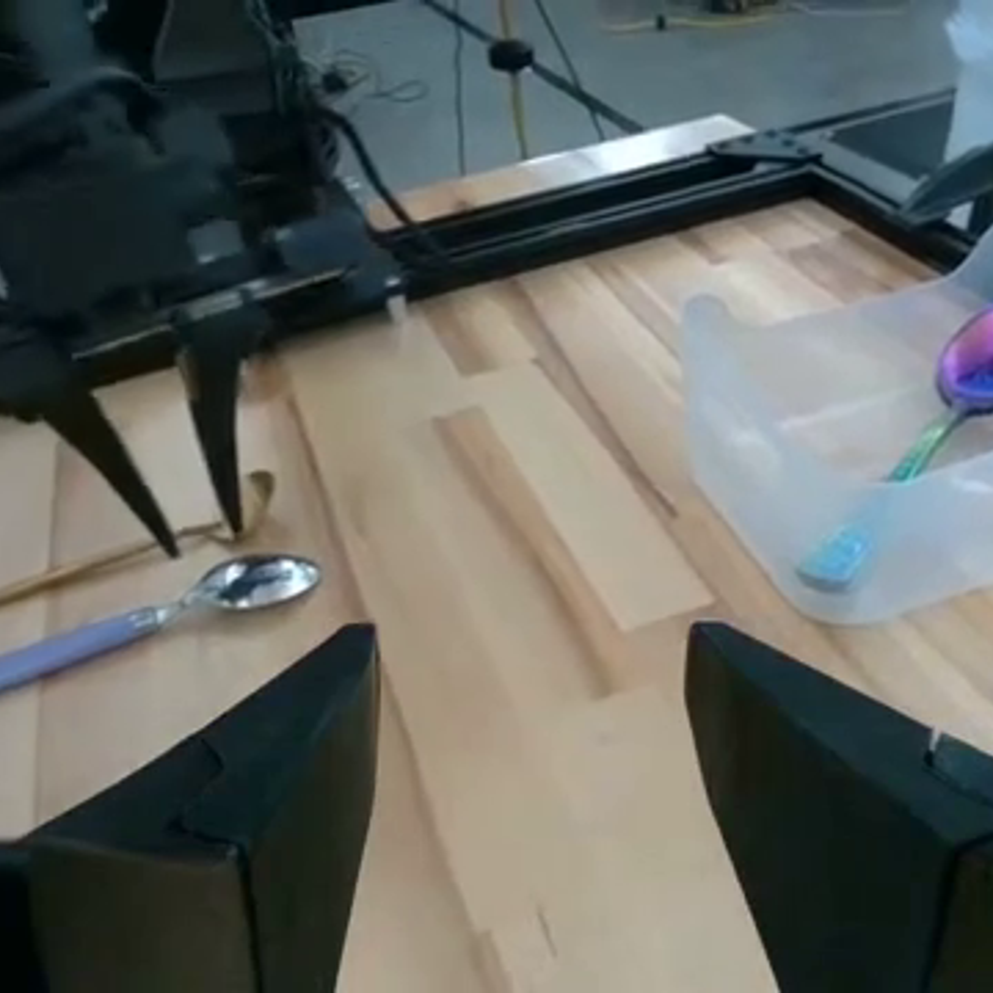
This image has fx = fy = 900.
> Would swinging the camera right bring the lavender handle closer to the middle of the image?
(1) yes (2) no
(2)
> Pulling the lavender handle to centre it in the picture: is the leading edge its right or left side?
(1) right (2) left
(1)
